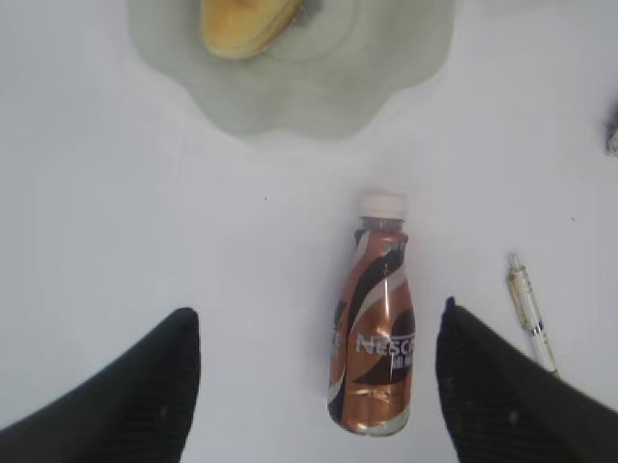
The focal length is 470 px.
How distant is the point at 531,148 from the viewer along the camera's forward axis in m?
0.36

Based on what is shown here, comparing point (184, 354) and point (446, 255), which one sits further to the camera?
point (446, 255)

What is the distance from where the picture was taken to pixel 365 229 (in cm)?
32.4

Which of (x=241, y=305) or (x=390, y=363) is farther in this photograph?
(x=241, y=305)

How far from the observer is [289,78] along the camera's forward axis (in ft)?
1.15

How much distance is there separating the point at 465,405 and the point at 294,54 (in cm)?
29.9

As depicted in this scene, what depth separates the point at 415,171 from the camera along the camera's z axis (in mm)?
360

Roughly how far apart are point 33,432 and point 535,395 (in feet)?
0.25

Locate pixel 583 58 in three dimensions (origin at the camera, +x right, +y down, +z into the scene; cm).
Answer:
(20.4, -11.8, 35.8)

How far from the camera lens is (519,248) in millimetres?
365

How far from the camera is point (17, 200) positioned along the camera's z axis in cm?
35.4

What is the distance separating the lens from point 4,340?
0.36m

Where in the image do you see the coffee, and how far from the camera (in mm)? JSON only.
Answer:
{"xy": [377, 329], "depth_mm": 310}

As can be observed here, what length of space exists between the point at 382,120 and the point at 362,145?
24mm

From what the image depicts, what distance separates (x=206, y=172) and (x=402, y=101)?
15.6 centimetres

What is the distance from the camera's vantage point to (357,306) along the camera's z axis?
31.6cm

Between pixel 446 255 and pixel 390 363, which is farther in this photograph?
pixel 446 255

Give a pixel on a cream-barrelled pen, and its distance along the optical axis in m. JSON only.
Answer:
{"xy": [532, 313], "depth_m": 0.359}

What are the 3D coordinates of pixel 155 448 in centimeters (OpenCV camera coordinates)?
(-2.9, 4.4, 9.1)
